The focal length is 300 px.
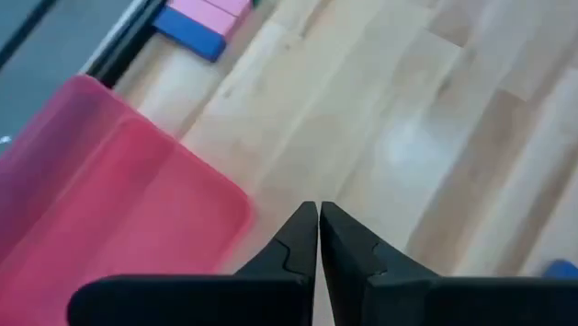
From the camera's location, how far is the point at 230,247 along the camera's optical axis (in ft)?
0.869

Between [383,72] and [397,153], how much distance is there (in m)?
0.079

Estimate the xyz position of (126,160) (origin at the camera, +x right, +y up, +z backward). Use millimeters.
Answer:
(-157, 2, -289)

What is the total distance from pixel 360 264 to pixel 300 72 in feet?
0.824

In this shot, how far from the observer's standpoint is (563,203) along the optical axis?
243 mm

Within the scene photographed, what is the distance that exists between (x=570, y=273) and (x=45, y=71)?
523mm

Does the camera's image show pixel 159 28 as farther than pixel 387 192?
Yes

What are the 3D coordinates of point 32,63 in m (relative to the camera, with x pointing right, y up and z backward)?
(-0.273, 0.106, -0.319)

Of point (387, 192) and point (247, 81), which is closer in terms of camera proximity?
point (387, 192)

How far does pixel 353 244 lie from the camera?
0.072 meters

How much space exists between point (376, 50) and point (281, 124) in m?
0.116

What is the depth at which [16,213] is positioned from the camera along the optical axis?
262mm

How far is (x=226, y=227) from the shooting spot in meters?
0.268

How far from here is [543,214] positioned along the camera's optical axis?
243mm

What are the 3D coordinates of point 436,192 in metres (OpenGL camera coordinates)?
(0.128, -0.026, -0.255)

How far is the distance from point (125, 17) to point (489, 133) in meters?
0.370

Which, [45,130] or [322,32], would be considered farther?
[322,32]

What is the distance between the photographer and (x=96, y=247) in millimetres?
277

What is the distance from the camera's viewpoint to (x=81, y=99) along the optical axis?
248 mm

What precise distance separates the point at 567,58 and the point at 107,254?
0.456 m

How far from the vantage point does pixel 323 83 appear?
0.284 metres
